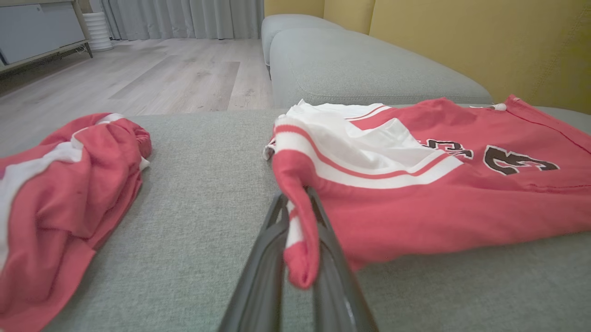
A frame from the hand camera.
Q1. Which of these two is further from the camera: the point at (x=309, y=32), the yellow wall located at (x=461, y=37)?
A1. point at (x=309, y=32)

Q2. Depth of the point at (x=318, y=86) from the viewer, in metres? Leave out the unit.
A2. 0.533

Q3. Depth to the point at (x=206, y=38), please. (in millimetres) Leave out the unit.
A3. 3008

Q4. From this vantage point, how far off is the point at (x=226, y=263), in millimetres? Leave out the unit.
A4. 137

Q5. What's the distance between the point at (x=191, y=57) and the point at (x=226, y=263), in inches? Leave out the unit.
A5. 99.6

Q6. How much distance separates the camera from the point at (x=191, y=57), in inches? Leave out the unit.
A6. 84.6

